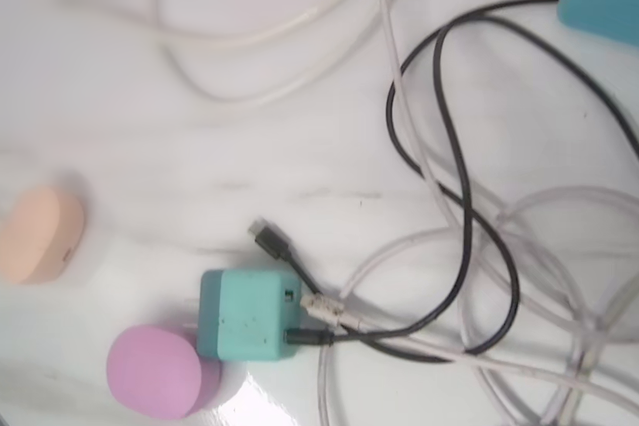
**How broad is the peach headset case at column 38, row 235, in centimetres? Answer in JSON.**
{"value_cm": 4.3}

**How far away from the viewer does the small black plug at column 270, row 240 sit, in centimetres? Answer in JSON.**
{"value_cm": 27.5}

